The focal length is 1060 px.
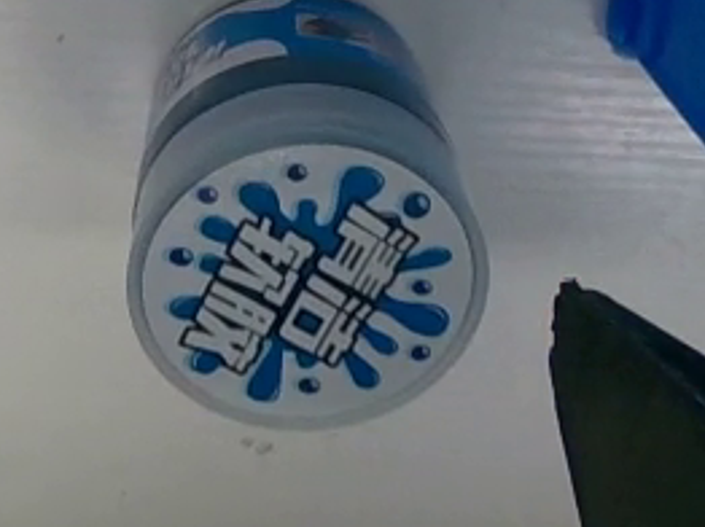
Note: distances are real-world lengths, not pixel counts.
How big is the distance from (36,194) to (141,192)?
68 millimetres

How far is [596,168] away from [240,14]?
0.314ft

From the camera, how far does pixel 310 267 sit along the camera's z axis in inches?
7.22

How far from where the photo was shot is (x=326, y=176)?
6.85 inches

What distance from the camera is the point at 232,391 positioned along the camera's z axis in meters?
0.197

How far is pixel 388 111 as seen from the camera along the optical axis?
0.599 ft

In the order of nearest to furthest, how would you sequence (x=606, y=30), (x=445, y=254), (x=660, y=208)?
(x=445, y=254)
(x=606, y=30)
(x=660, y=208)

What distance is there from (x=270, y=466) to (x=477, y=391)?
6.2 cm

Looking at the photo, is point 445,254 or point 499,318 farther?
point 499,318

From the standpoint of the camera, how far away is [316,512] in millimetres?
311

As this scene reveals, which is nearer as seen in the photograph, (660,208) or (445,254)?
(445,254)

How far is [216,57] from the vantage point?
7.95 inches

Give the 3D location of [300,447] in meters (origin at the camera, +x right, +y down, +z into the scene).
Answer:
(-0.015, 0.051, 0.297)

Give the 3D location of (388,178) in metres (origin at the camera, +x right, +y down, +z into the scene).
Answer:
(0.006, -0.014, 0.175)

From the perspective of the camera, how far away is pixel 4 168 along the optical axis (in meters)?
0.243

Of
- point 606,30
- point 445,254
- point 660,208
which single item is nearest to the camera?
point 445,254

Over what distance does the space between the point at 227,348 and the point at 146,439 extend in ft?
0.362

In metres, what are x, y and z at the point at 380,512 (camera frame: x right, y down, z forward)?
(0.008, 0.072, 0.313)

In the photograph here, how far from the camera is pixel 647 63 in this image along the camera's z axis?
8.78 inches

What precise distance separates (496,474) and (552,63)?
0.413ft

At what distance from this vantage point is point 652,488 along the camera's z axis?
0.109m

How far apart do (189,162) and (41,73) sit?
7.5cm
